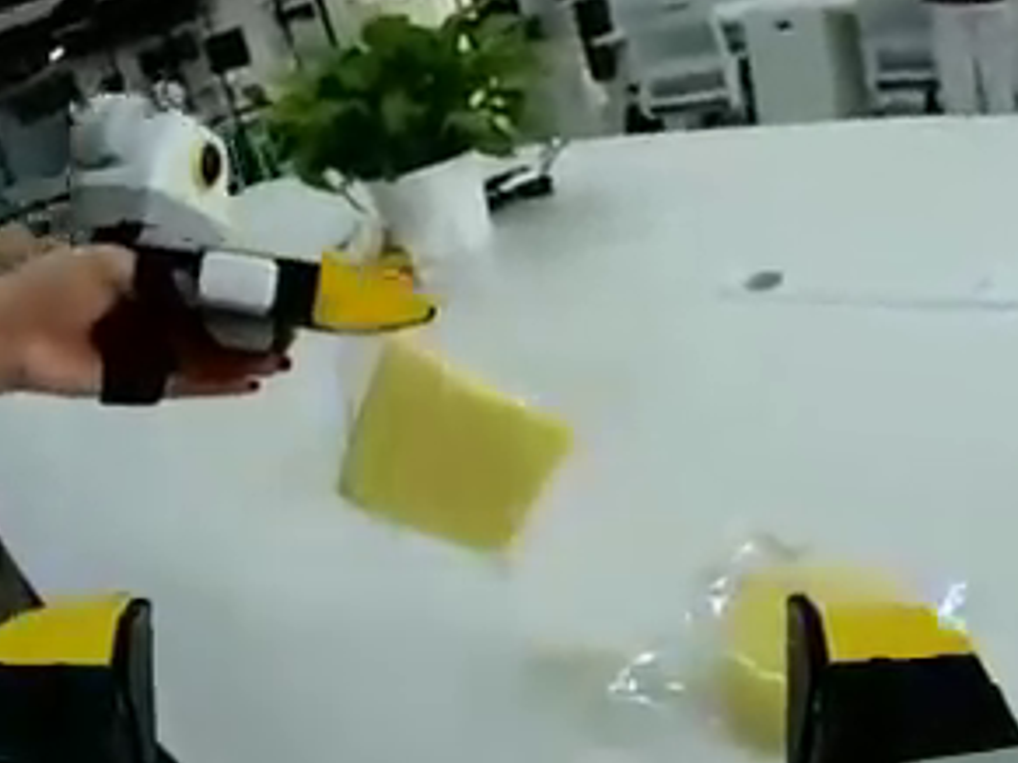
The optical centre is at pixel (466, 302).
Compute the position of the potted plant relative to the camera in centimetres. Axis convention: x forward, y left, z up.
[85.2, 6.5, 21.0]
